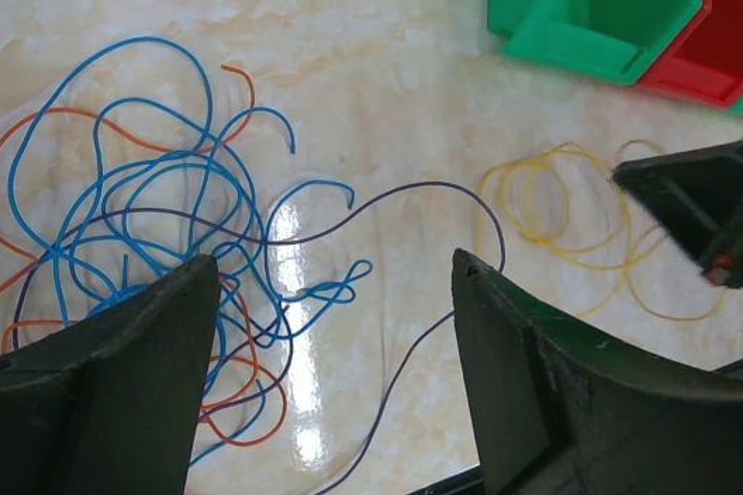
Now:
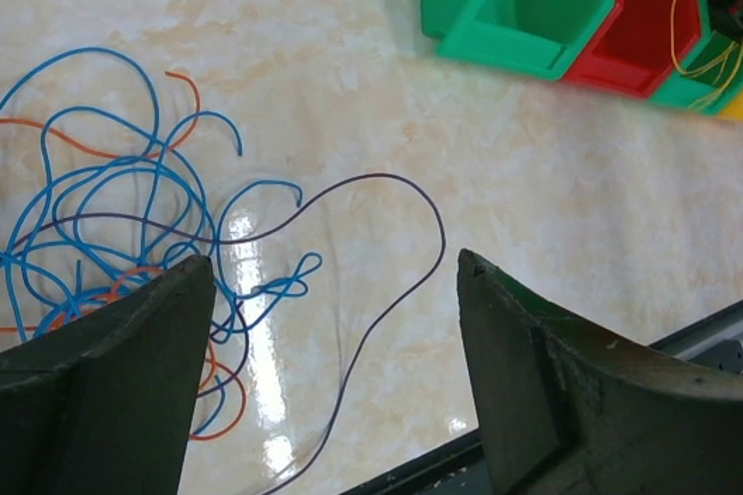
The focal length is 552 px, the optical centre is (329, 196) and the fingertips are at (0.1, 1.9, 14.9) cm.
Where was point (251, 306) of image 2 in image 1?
[297, 310]
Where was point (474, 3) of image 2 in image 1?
[548, 0]
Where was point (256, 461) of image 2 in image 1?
[293, 469]
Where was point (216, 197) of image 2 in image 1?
[266, 196]
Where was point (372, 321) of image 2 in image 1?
[421, 332]
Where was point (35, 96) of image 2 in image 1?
[90, 85]
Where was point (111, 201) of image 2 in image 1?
[161, 196]
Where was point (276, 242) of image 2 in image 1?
[325, 245]
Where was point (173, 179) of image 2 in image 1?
[224, 175]
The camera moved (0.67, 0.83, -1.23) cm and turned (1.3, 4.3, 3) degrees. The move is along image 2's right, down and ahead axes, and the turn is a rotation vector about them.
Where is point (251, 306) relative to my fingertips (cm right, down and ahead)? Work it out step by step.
Same point in image 1: (297, 310)
Lens distortion: small
Without the rotation = (297, 310) rotated by (-1.3, -4.3, -3) degrees = (261, 327)
Disparity in y = 327 - 306 = 21 px
Pixels from centre = 327 - 196 = 131 px
Depth = (focal length * move down - pixels from centre * move ahead) / disparity = (552 * 0.83 - 131 * (-1.23)) / 21 = (458.16 - (-161.13)) / 21 = 619.29 / 21 = 29.5 cm
Right of the camera = (x - centre x) * depth / focal length = (251 - 329) * 29.5 / 552 = -4.2 cm
Down from the camera = (y - centre y) * depth / focal length = (306 - 196) * 29.5 / 552 = 5.9 cm
Offset = (right, down, depth) - fingertips = (-4.2, 5.9, 29.5) - (0.1, 1.9, 14.9) = (-4.3, 4.0, 14.6) cm
Is that point where the fingertips would close? no
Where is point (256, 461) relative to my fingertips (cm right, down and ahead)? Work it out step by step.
Same point in image 1: (293, 469)
Lens distortion: small
Without the rotation = (293, 469) rotated by (-1.3, -4.3, -3) degrees = (265, 489)
Disparity in y = 489 - 461 = 28 px
Pixels from centre = 489 - 196 = 293 px
Depth = (focal length * move down - pixels from centre * move ahead) / disparity = (552 * 0.83 - 293 * (-1.23)) / 28 = (458.16 - (-360.39)) / 28 = 818.55 / 28 = 29.2 cm
Right of the camera ≈ -3.9 cm
Down from the camera ≈ 14.2 cm
Offset = (right, down, depth) - fingertips = (-3.9, 14.2, 29.2) - (0.1, 1.9, 14.9) = (-4.0, 12.3, 14.3) cm
Is that point where the fingertips would close? no
